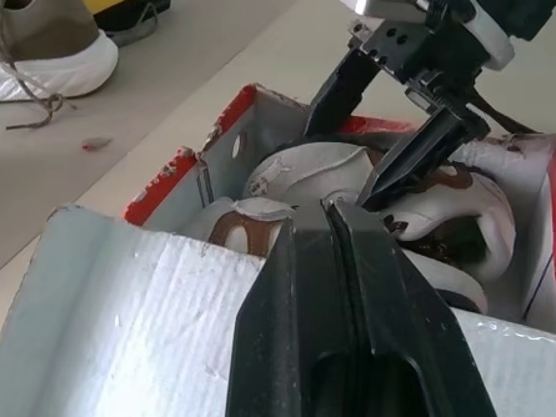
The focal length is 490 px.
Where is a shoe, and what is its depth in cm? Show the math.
Pixel: (454, 217)
Edges: (406, 194), (514, 243)
Size in pixels = sqrt((514 - 406)**2 + (243 - 194)**2) = 119 px
Physical size ~ 5.8 cm
Distance from the camera = focal length * physical size / size in pixels = 490 * 5.8 / 119 = 23.9 cm
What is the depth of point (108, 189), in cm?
33.6
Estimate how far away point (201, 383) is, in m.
0.120
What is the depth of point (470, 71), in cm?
23.2
